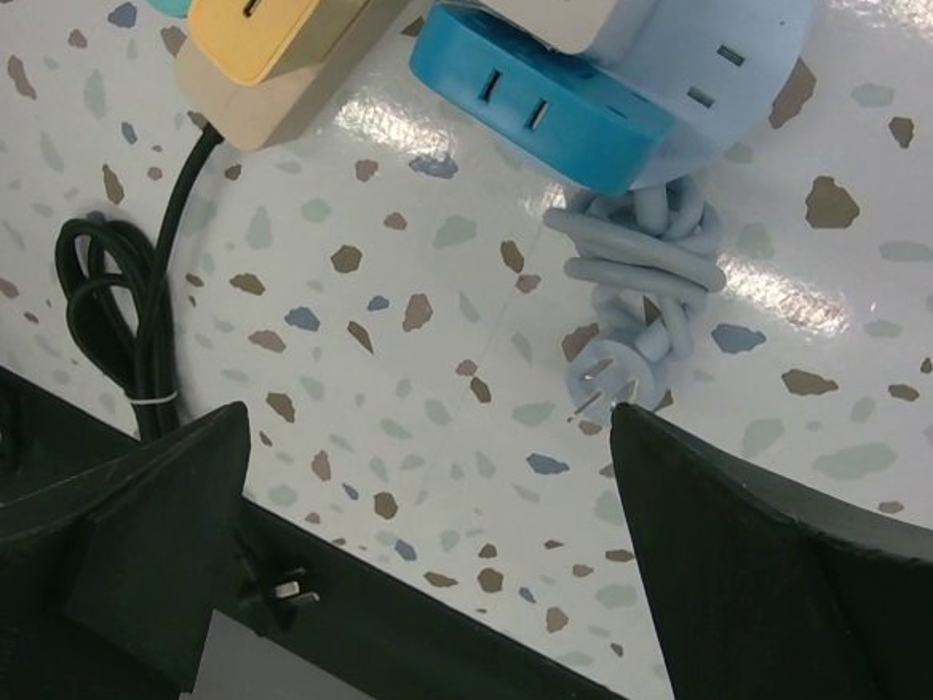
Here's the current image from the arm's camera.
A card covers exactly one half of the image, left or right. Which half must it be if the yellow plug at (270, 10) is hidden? left
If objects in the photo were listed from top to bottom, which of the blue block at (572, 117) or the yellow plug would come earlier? the yellow plug
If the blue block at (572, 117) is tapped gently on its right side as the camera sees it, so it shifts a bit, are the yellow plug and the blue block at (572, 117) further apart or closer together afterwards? closer together
